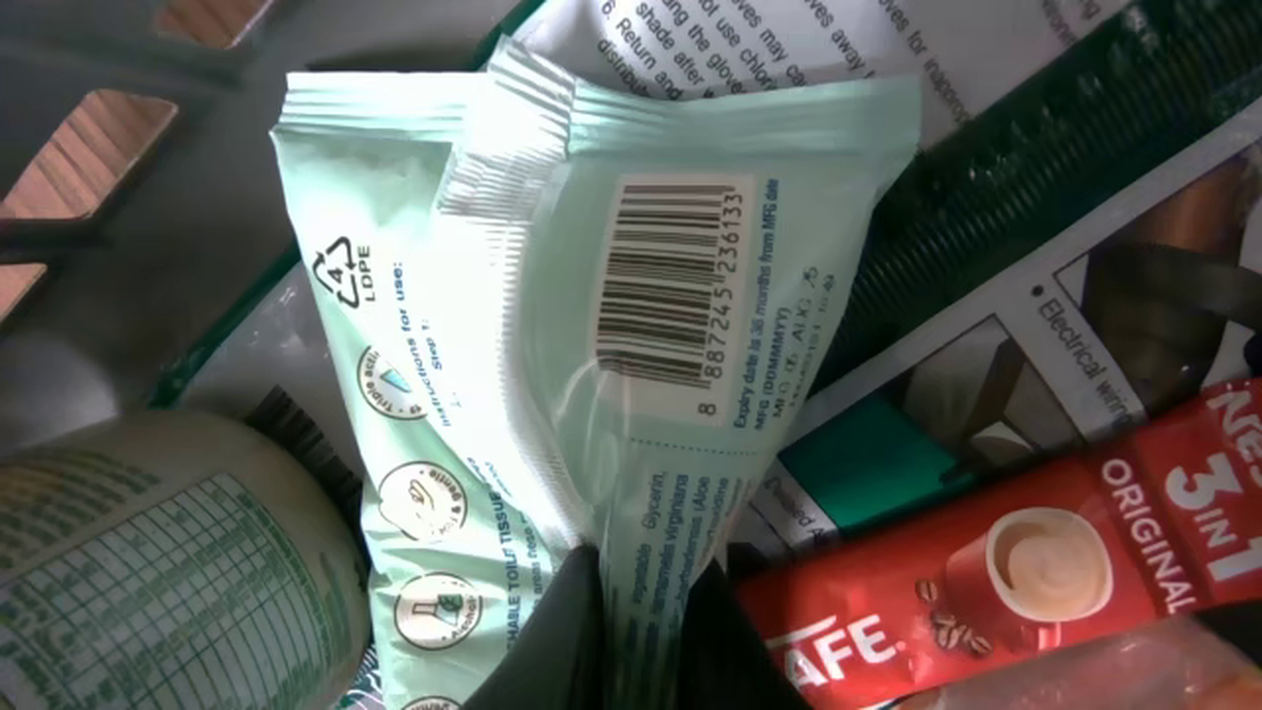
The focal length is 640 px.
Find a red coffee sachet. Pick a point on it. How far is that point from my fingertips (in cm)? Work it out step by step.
Where the fingertips would meet: pixel (628, 582), depth ≈ 9.5 cm
Red coffee sachet: pixel (1107, 543), depth ≈ 9.3 cm
Ahead = object depth - fingertip depth = 9.3 - 9.5 = -0.2 cm
Right of the fingertips ≈ 7.0 cm
Down from the fingertips ≈ -0.6 cm
Total distance = √(ahead² + right² + down²) = √((-0.2)² + 7.0² + (-0.6)²) = 7.0 cm
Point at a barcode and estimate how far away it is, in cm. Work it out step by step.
Position in the image: (667, 324)
Edges: (660, 382), (687, 176)
Apparent span = √((687 - 660)² + (382 - 176)²) = 208 px
True span ≈ 2.9 cm
Depth = focal length × true span / apparent span = 640 × 2.9 / 208 = 8.9 cm
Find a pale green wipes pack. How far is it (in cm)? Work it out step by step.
Position in the image: (641, 265)
Edges: (428, 246), (798, 408)
Apparent span = √((798 - 428)² + (408 - 246)²) = 404 px
True span ≈ 6.0 cm
Depth = focal length × true span / apparent span = 640 × 6.0 / 404 = 9.5 cm
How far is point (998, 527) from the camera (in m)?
0.096
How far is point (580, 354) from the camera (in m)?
0.095
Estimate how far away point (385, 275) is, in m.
0.099
